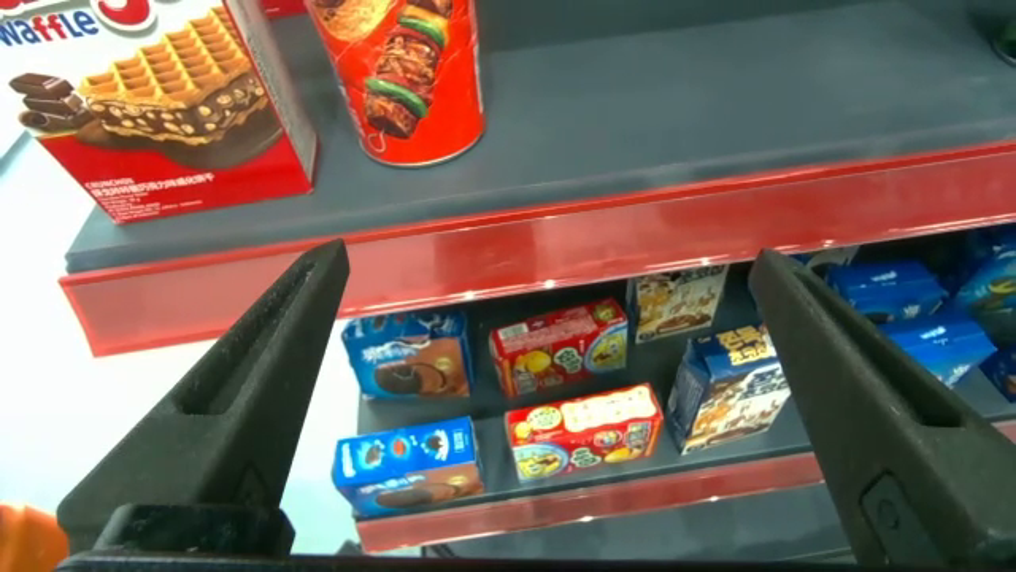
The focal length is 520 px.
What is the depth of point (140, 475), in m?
0.068
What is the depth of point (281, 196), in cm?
24.3
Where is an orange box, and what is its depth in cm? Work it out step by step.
Position in the image: (577, 434)
Endpoints: (512, 448), (663, 416)
Apparent span = √((663 − 512)² + (448 − 416)²) = 154 px
Real span ≈ 14.8 cm
Distance from the camera = focal length × real span / apparent span = 520 × 14.8 / 154 = 50.0 cm
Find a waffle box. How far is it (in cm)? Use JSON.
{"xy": [146, 88], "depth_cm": 19.2}
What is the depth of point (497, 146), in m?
0.257
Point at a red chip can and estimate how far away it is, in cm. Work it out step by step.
Position in the image: (400, 42)
Endpoints: (341, 85), (477, 73)
Apparent span = √((477 − 341)² + (85 − 73)²) = 137 px
Real span ≈ 6.0 cm
Distance from the camera = focal length × real span / apparent span = 520 × 6.0 / 137 = 22.8 cm
